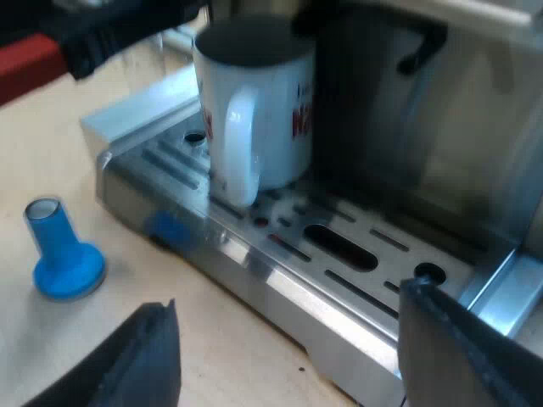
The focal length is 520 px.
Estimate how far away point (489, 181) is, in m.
0.324
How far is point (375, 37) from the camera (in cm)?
32.2
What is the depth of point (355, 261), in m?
0.333
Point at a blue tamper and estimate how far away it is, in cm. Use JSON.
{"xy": [64, 259], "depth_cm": 37.3}
